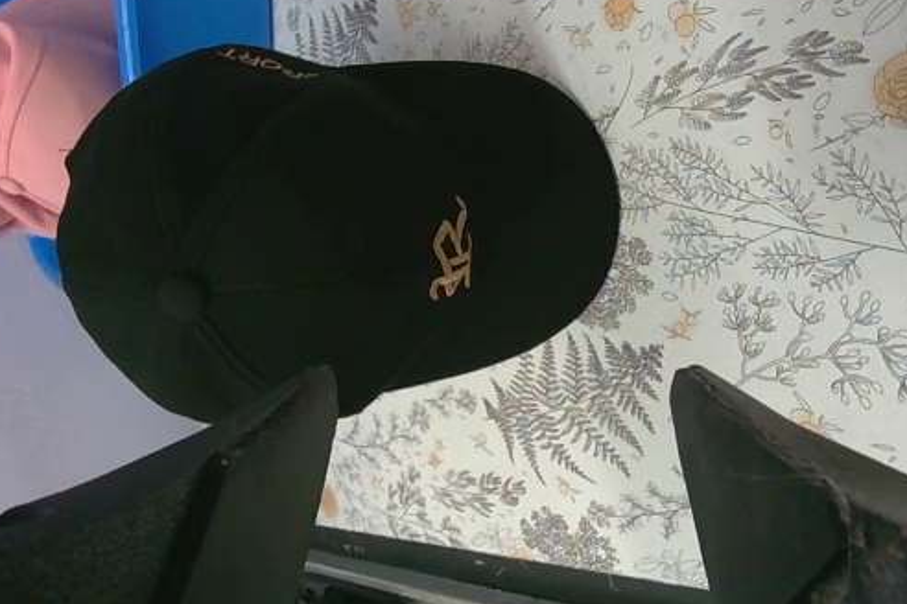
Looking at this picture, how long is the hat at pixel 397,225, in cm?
The physical length of the hat at pixel 397,225 comes to roughly 26.1 cm.
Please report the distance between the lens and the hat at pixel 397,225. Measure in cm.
Measured from the camera, the hat at pixel 397,225 is 29.3 cm away.
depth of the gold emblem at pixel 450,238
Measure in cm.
The gold emblem at pixel 450,238 is at a depth of 31.7 cm.
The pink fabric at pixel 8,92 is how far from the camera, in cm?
The range from the camera to the pink fabric at pixel 8,92 is 46.3 cm.
